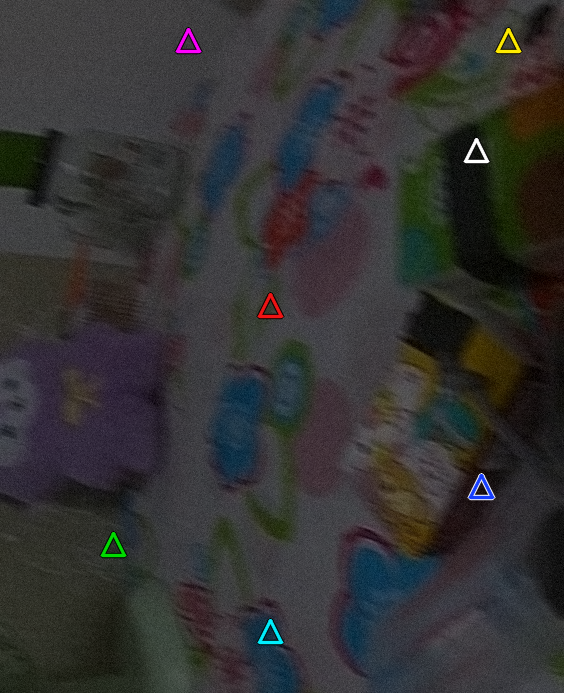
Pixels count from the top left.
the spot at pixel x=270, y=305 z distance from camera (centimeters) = 35.3
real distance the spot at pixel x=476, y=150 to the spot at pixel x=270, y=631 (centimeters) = 25.5
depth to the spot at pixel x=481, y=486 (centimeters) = 17.6
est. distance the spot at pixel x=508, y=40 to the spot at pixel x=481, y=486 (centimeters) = 17.5
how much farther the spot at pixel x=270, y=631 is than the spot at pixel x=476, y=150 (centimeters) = 12.6
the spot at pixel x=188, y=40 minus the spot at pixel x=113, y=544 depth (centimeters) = 21.5
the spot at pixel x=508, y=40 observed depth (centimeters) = 22.0
